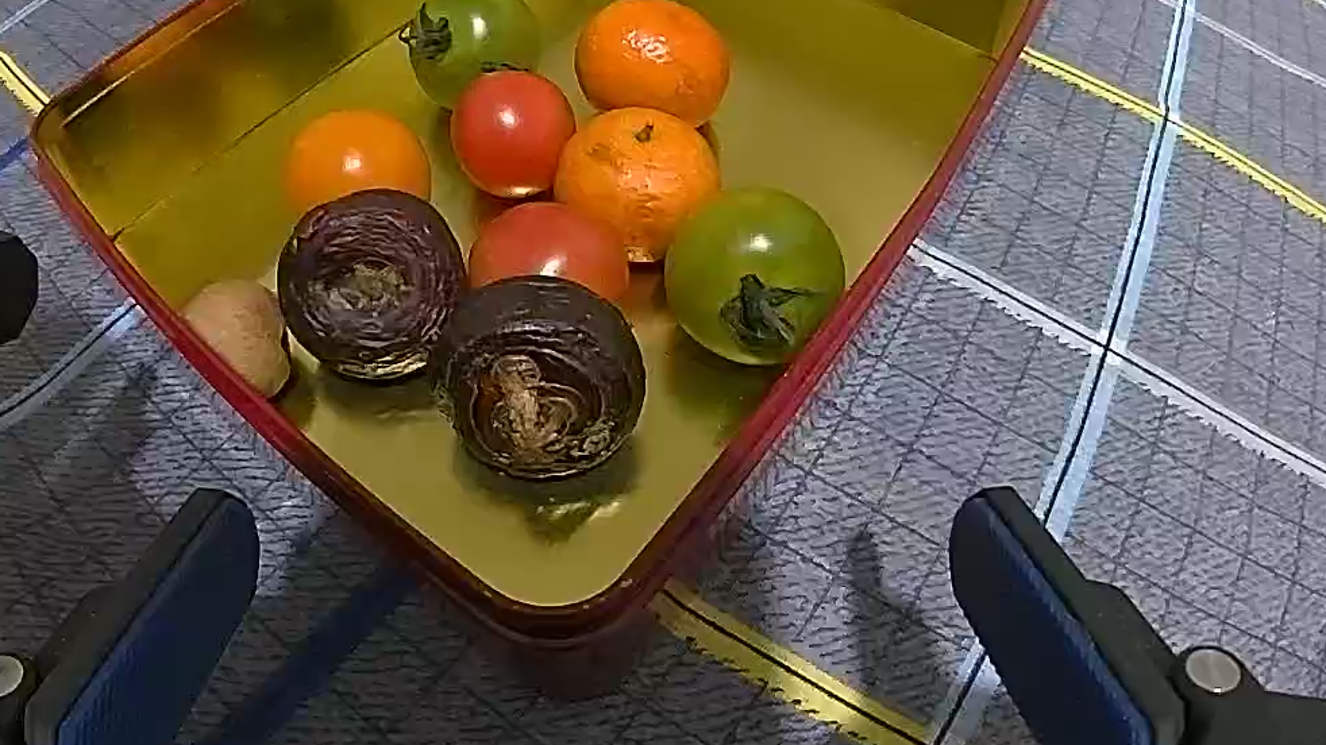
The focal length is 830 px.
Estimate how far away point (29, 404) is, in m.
0.170
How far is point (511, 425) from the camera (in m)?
0.140
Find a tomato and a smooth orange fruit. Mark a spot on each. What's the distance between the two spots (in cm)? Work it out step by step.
Tomato: pixel (756, 266), depth ~ 15.8 cm
Smooth orange fruit: pixel (651, 53), depth ~ 20.5 cm
Offset across the image ~ 5.6 cm
Depth offset = 20.5 - 15.8 = 4.7 cm
Straight-line distance = sqrt(offset across the image**2 + depth offset**2) = sqrt(5.6**2 + 4.7**2) = 7.3 cm
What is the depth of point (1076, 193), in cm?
21.5
